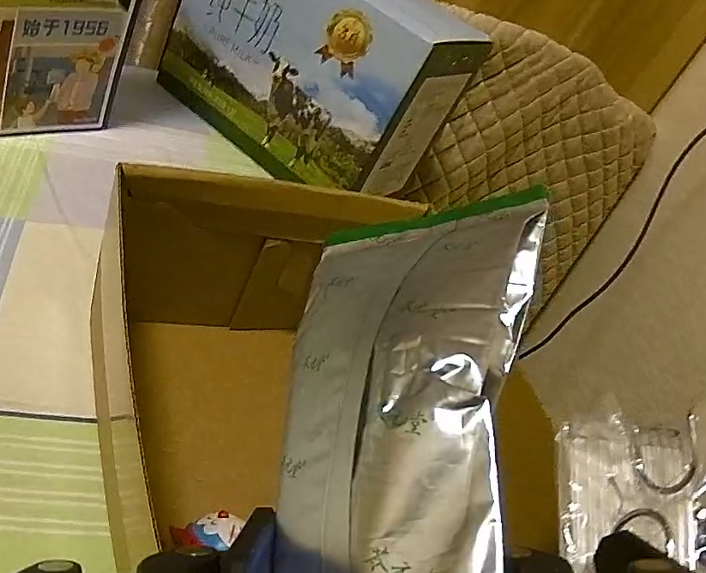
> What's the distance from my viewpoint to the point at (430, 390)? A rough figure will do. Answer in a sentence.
Looking through the camera, the point at (430, 390) is about 125 millimeters away.
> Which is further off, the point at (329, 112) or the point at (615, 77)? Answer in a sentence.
Of the two, the point at (329, 112) and the point at (615, 77), the farther is the point at (615, 77).
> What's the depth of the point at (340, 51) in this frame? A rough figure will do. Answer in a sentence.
The picture puts the point at (340, 51) at a depth of 531 millimeters.
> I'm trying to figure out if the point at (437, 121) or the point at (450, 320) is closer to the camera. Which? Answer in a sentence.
Of the point at (450, 320) and the point at (437, 121), the one nearer the lens is the point at (450, 320).
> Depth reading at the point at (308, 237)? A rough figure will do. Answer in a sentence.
The depth of the point at (308, 237) is 417 millimeters.
